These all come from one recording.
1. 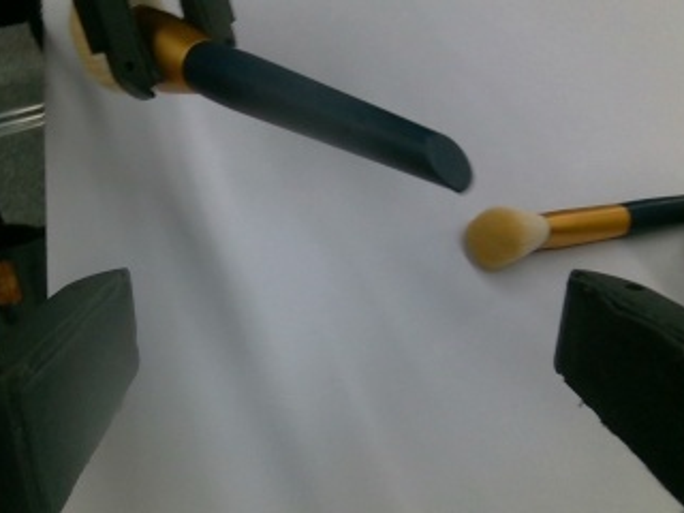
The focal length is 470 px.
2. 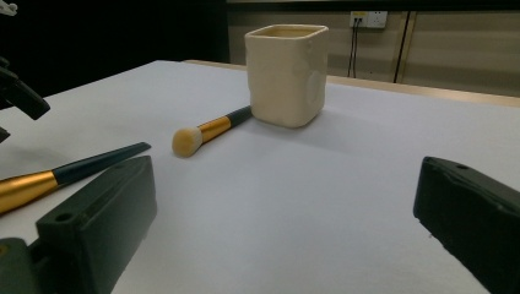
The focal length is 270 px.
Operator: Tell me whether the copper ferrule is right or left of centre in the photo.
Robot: Left
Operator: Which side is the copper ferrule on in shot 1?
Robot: Right
